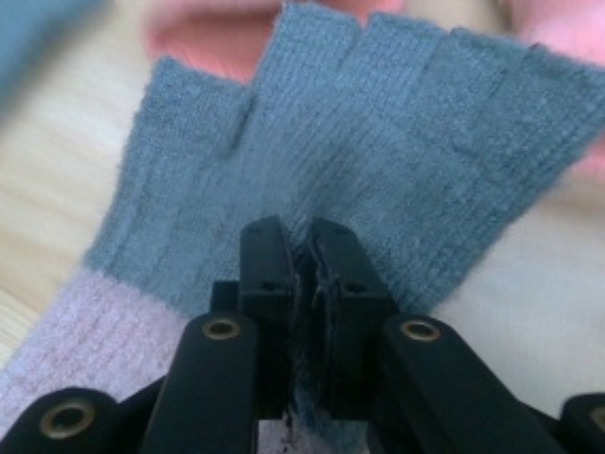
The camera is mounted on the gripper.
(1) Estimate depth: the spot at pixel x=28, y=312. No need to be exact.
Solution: ~16 centimetres
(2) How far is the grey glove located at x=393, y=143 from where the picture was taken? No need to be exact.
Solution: ~10 centimetres
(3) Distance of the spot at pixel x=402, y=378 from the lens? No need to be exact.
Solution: ~6 centimetres
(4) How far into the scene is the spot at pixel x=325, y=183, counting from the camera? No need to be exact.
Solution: ~10 centimetres
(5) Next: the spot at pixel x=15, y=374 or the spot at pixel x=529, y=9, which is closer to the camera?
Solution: the spot at pixel x=15, y=374
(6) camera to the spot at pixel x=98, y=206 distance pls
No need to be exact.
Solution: ~18 centimetres
